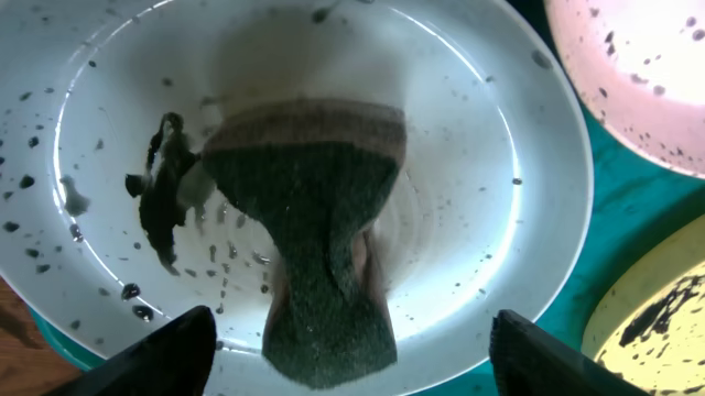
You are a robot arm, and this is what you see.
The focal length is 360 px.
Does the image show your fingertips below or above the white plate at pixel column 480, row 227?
Below.

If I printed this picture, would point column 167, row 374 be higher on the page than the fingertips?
No.

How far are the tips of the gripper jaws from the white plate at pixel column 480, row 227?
Approx. 0.065 metres.

